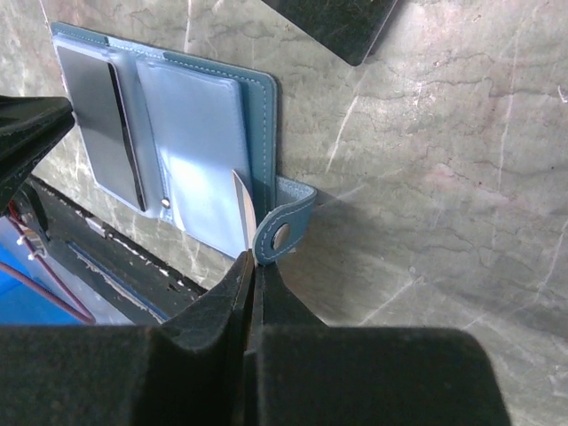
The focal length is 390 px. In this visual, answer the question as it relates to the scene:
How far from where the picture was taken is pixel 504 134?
0.331 ft

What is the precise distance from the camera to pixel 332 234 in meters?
0.16

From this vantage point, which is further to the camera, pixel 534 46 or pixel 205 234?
pixel 205 234

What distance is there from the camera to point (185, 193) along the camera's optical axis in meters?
0.20

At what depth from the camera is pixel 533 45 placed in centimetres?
8.8

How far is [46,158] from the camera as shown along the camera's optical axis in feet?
1.07

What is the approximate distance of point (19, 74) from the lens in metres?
0.28

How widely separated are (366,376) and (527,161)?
9.4 centimetres

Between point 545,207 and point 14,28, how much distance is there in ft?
1.01

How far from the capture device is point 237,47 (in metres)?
0.14

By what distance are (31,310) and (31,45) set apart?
1.549ft

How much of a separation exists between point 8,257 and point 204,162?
597 mm

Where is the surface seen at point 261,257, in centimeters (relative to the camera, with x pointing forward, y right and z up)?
(12.7, -0.8, -1.5)

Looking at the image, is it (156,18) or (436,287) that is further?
(156,18)

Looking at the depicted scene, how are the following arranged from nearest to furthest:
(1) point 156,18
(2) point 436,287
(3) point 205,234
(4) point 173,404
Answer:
(4) point 173,404
(2) point 436,287
(1) point 156,18
(3) point 205,234

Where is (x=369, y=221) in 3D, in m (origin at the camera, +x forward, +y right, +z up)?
(0.142, 0.031, -0.003)

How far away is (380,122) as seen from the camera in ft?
0.39
